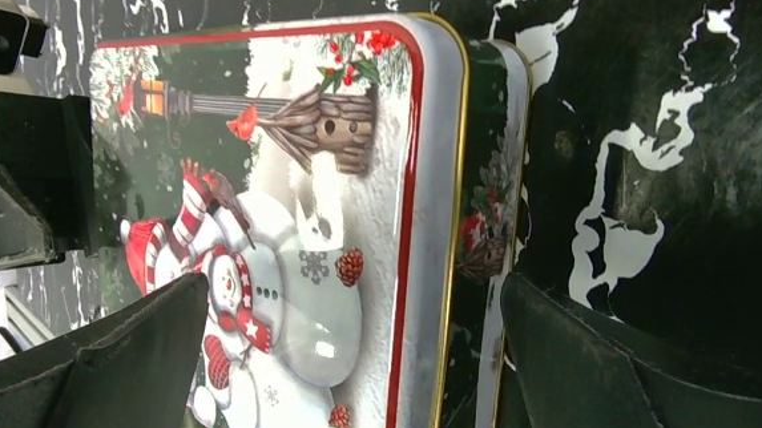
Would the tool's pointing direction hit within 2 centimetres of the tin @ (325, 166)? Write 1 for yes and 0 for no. 0
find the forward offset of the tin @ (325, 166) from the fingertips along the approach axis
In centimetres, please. Looks like 1.5 centimetres.
